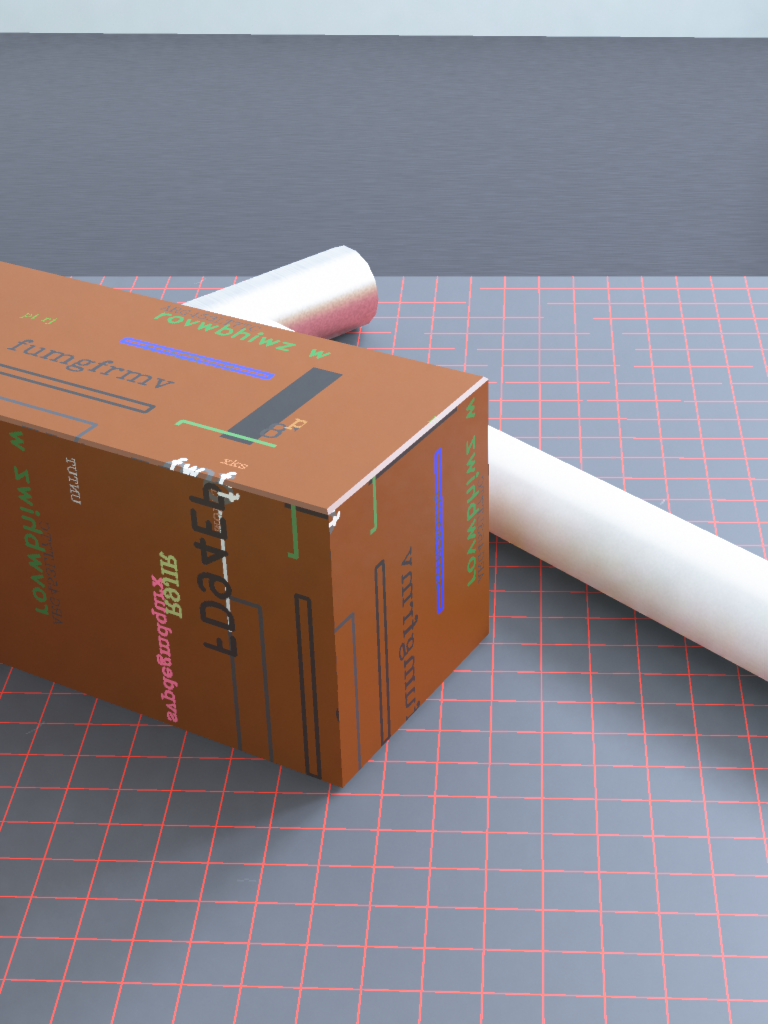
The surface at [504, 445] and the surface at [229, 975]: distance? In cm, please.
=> Measured in 3D, the distance from the surface at [504, 445] to the surface at [229, 975] is 18cm.
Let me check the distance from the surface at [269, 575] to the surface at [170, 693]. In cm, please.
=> The segment joining the surface at [269, 575] and the surface at [170, 693] has a length of 5cm.
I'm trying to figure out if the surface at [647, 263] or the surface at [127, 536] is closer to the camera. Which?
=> Weighing the surface at [647, 263] against the surface at [127, 536] for camera distance, the nearer is the surface at [127, 536].
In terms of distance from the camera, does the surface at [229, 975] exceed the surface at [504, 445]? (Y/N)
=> N
